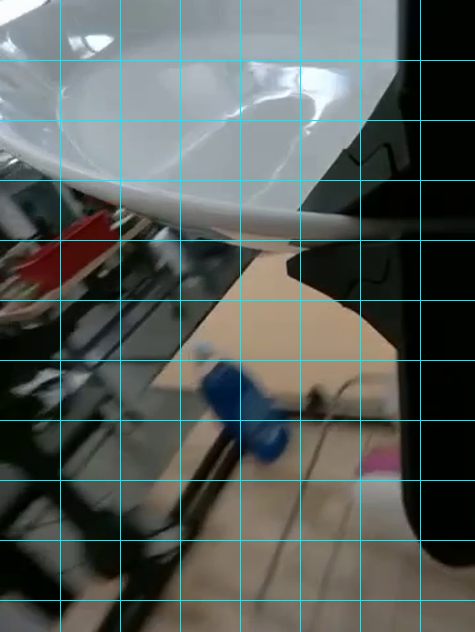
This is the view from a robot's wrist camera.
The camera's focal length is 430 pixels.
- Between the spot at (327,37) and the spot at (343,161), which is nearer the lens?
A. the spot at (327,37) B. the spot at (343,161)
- B.
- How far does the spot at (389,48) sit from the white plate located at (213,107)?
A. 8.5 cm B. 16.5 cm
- A.
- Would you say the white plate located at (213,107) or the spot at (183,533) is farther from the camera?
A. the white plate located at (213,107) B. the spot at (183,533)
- B.
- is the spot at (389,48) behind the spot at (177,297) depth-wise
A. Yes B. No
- B.
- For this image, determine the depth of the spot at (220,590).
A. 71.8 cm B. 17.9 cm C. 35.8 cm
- A.
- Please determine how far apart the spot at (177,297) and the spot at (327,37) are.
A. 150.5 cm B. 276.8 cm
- B.
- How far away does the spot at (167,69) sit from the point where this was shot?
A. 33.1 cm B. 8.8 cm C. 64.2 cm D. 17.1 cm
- D.
